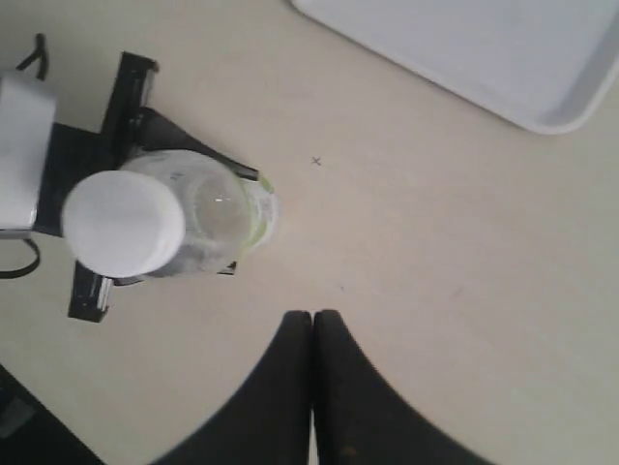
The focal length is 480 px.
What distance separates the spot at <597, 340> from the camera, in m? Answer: 0.345 m
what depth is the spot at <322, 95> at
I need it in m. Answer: 0.405 m
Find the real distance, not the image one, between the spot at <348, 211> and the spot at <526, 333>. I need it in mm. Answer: 161 mm
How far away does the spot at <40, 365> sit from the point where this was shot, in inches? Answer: 17.2 in
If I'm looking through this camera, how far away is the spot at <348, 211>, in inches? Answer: 15.4 in
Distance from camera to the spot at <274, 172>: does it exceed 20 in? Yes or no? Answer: no
